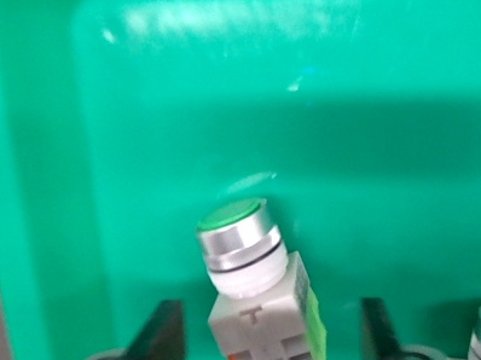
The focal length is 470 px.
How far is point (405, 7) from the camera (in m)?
0.160
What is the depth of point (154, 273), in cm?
18.8
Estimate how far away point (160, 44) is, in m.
0.166
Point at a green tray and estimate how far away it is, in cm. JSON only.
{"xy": [434, 62], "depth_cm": 16.4}
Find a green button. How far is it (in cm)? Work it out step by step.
Position in the image: (238, 210)
Edges: (200, 229), (259, 199)
Size in pixels = sqrt((259 - 200)^2 + (229 - 199)^2) = 66 px
Real size ≈ 2.4 cm
Depth = focal length * real size / size in pixels = 470 * 2.4 / 66 = 17.1 cm
